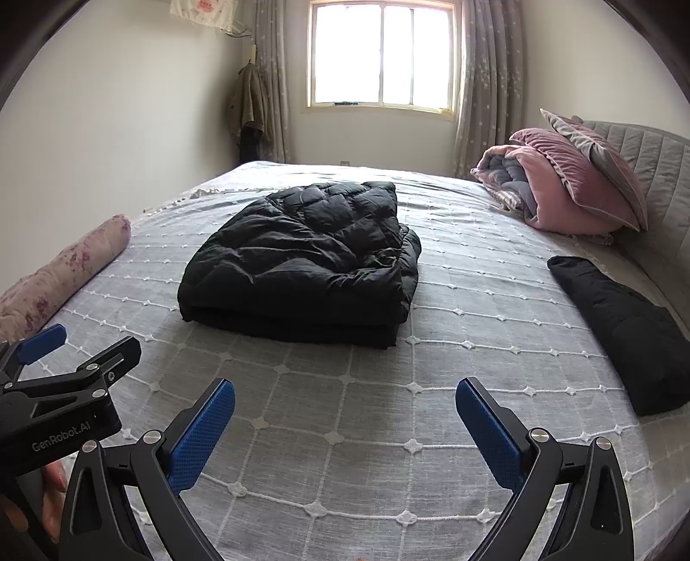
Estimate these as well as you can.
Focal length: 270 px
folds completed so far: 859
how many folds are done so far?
859 folds
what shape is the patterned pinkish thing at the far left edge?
It's a long, rounded roll, roughly a cylinder.
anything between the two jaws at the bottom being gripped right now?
No, they're open and empty
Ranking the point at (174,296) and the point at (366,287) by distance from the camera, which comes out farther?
The point at (174,296).
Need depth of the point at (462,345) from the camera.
31.9 cm.
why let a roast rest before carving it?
Resting helps the meat hold on to its juices when it's cut.
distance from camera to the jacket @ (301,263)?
29.8 cm.
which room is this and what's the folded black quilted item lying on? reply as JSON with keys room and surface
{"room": "bedroom", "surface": "bed with a light grey cover"}
